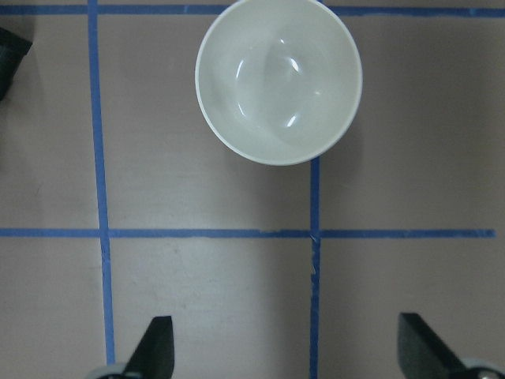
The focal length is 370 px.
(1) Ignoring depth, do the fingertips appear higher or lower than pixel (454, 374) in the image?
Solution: higher
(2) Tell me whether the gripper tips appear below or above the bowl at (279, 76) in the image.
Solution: below
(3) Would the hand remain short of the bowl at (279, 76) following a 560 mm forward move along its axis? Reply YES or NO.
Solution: NO
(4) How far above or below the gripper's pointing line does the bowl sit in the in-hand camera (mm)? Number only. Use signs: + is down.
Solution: -153
